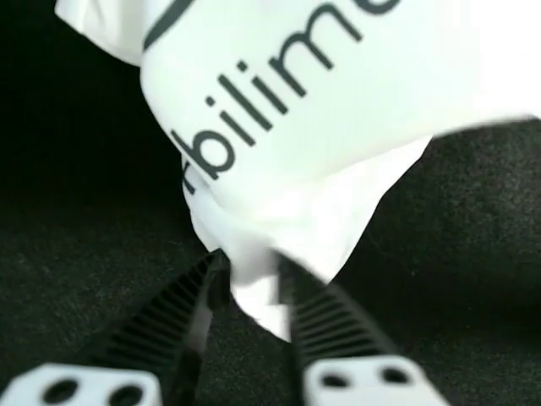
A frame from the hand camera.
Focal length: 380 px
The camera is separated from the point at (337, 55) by 4.0 in.
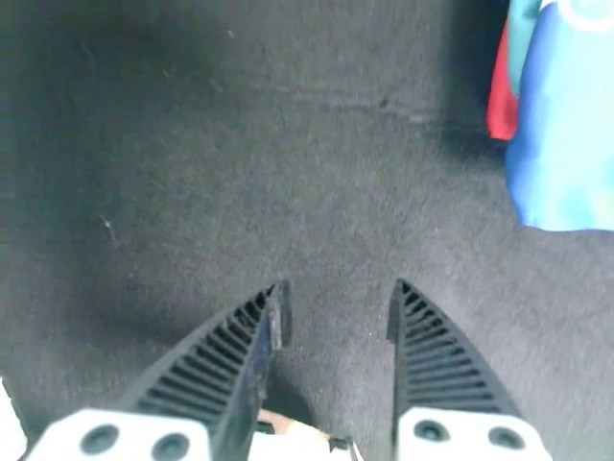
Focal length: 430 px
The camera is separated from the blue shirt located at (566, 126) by 7.9 in.
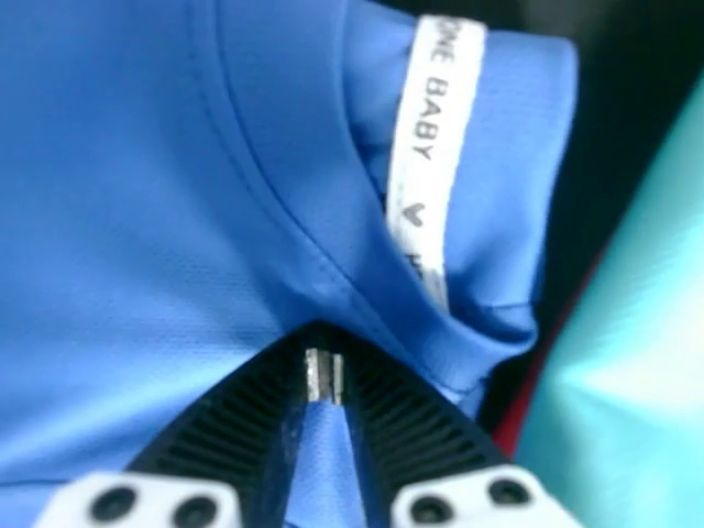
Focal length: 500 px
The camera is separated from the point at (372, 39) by 4.2 in.
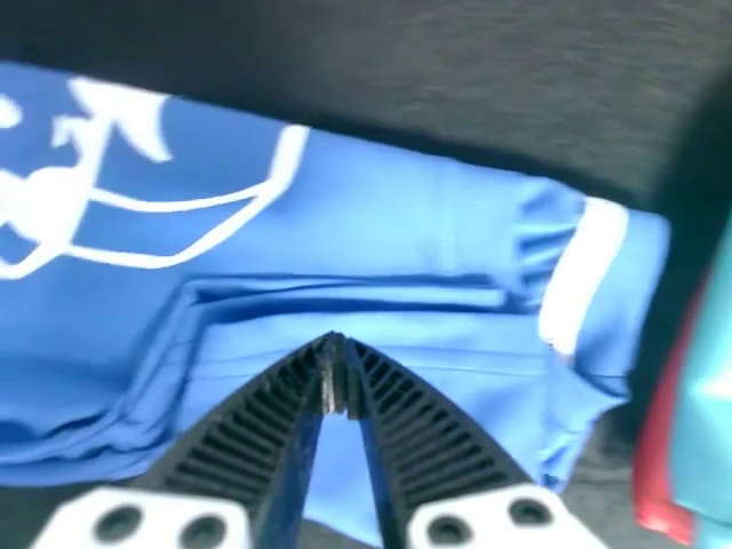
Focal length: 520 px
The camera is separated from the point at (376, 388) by 4.2 in.
